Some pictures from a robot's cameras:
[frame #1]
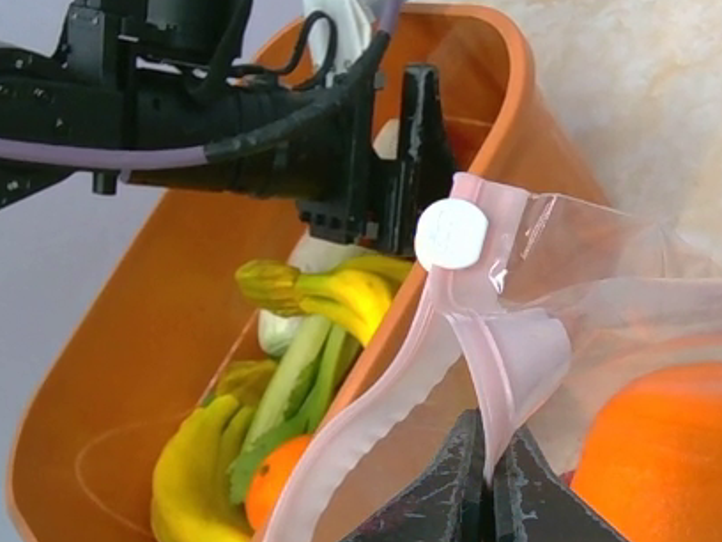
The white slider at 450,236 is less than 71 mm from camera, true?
No.
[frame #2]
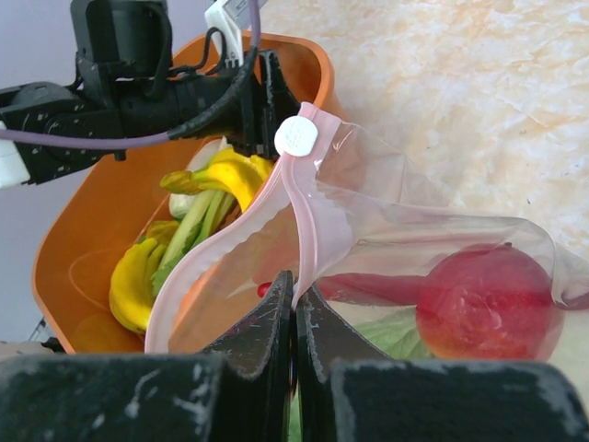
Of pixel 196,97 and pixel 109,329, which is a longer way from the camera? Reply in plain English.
Between pixel 196,97 and pixel 109,329, the greater distance from the camera belongs to pixel 109,329.
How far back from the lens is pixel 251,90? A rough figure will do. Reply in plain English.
From where the picture was taken, pixel 251,90 is about 363 mm away.
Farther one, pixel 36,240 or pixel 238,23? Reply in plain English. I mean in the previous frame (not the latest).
Looking at pixel 36,240 and pixel 238,23, the one further back is pixel 36,240.
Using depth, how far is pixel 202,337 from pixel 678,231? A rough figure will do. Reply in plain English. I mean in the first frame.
Pixel 202,337 and pixel 678,231 are 354 mm apart.
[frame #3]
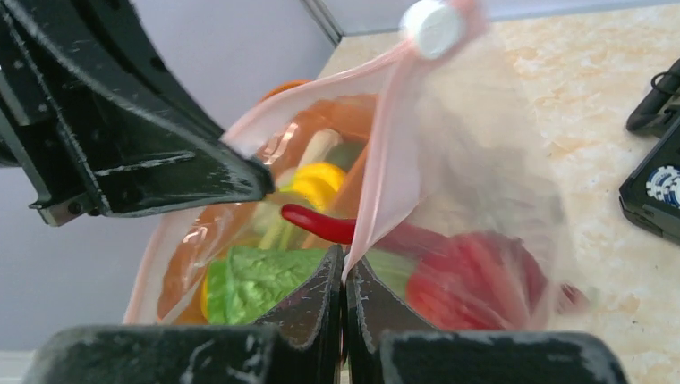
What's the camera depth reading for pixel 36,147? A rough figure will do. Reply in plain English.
From the lens, pixel 36,147 is about 173 mm away.
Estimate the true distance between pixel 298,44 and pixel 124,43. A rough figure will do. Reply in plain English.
The actual distance between pixel 298,44 and pixel 124,43 is close to 796 mm.
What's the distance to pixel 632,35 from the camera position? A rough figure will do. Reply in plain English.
The camera's distance to pixel 632,35 comes out to 515 mm.
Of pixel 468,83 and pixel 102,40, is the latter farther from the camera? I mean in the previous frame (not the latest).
No.
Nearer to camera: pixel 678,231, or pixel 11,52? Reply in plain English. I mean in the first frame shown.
Of pixel 678,231 and pixel 11,52, the shallower in depth is pixel 11,52.
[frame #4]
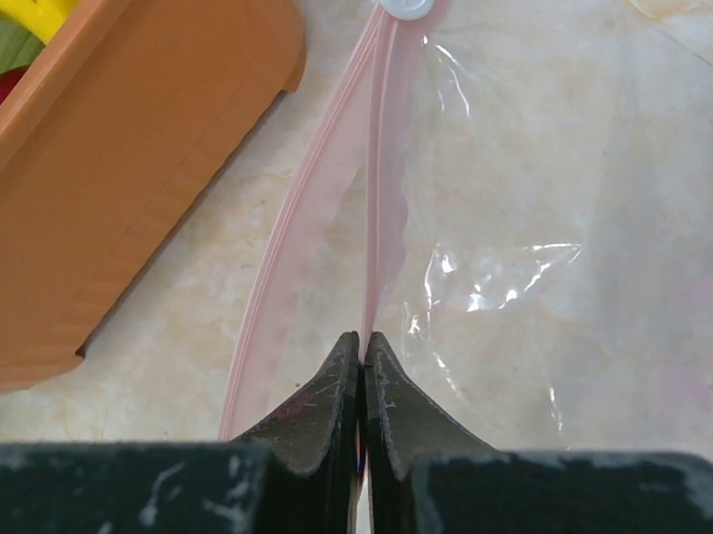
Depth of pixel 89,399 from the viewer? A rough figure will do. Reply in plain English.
Pixel 89,399 sits 373 mm from the camera.
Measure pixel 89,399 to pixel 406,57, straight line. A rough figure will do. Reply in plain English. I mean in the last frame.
The 3D distance between pixel 89,399 and pixel 406,57 comes to 321 mm.
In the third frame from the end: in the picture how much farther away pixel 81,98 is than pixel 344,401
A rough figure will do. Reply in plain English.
The difference in camera distance, pixel 81,98 minus pixel 344,401, is 270 mm.
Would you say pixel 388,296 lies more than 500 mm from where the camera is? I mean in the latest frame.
No.
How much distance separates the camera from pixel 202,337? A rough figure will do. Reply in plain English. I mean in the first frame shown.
The image puts pixel 202,337 at a depth of 602 mm.
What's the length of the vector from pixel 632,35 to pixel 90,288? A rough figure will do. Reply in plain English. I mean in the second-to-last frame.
The distance of pixel 632,35 from pixel 90,288 is about 955 mm.
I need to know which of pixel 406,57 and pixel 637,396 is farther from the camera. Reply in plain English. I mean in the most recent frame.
Comparing pixel 406,57 with pixel 637,396, the object at greater depth is pixel 406,57.
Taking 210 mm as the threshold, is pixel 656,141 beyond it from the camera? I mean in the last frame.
Yes.
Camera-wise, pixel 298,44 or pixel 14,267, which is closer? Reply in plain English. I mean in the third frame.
Pixel 298,44 and pixel 14,267 differ in depth, and the closer of them is pixel 14,267.
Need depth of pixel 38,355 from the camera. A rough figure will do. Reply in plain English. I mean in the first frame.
The z-distance from the camera to pixel 38,355 is 745 mm.
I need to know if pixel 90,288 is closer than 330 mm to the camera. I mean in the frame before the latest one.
No.
